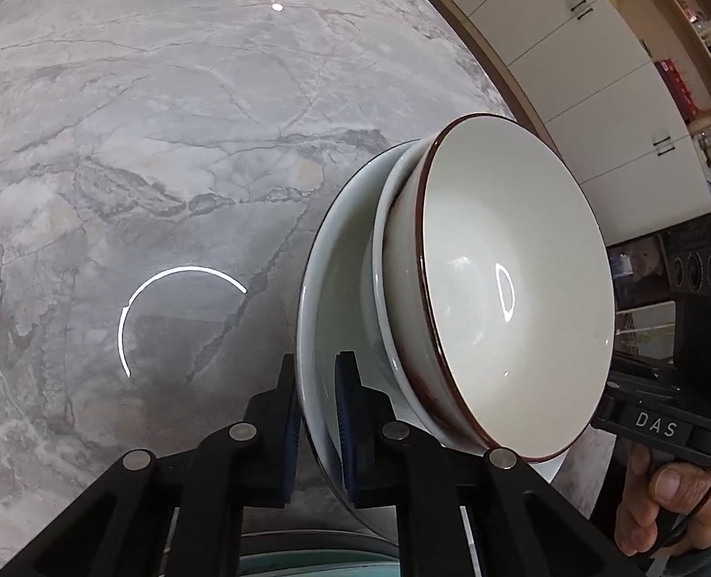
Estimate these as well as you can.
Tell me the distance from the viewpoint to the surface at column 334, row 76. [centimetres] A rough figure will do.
Somewhere near 17 cm.
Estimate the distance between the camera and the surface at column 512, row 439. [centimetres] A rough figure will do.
Roughly 11 cm from the viewpoint.
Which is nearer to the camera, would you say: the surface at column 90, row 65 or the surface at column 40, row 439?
The surface at column 40, row 439, I think.
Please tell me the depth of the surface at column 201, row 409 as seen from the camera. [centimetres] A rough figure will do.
12 cm, roughly.
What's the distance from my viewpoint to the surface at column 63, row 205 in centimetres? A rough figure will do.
Approximately 10 cm.
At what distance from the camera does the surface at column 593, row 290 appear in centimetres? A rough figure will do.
Estimated at 13 cm.
